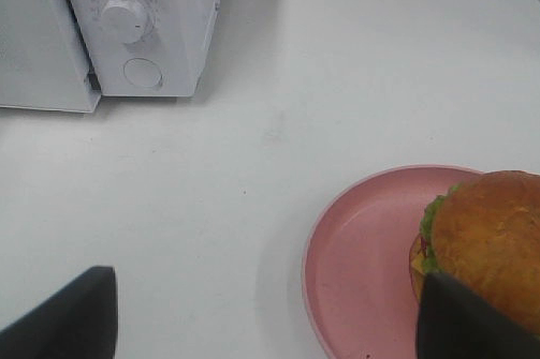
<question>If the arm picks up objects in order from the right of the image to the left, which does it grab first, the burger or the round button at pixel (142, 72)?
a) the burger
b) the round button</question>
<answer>a</answer>
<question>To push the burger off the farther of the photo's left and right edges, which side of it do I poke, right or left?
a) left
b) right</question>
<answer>b</answer>
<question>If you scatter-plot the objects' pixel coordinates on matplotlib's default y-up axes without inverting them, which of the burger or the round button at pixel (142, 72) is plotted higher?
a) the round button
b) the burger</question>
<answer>b</answer>
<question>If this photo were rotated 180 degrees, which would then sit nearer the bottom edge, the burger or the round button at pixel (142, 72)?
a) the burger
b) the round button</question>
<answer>b</answer>
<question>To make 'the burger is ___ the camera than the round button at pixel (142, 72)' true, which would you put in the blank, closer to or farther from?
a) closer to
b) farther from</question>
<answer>a</answer>
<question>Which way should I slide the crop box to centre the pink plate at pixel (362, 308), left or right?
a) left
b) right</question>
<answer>b</answer>
